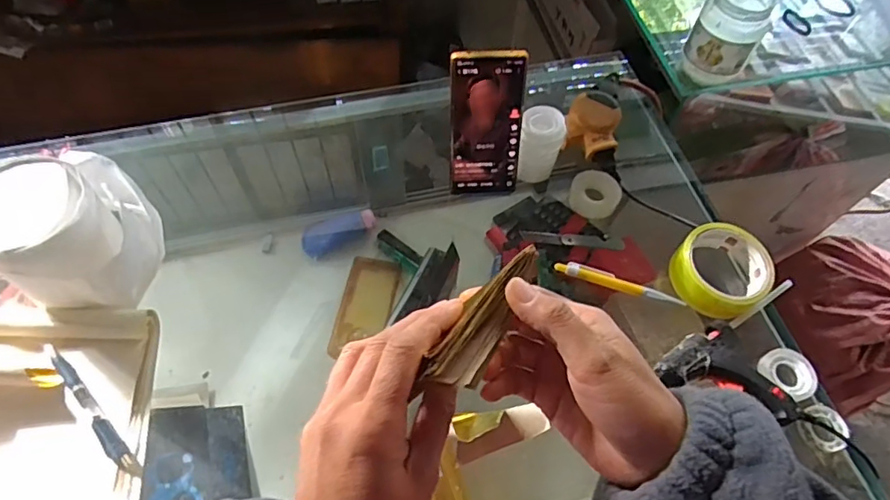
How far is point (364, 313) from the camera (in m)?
0.786
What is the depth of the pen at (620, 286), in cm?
56.5
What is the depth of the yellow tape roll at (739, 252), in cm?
55.7
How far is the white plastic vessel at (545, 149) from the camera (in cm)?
60.6
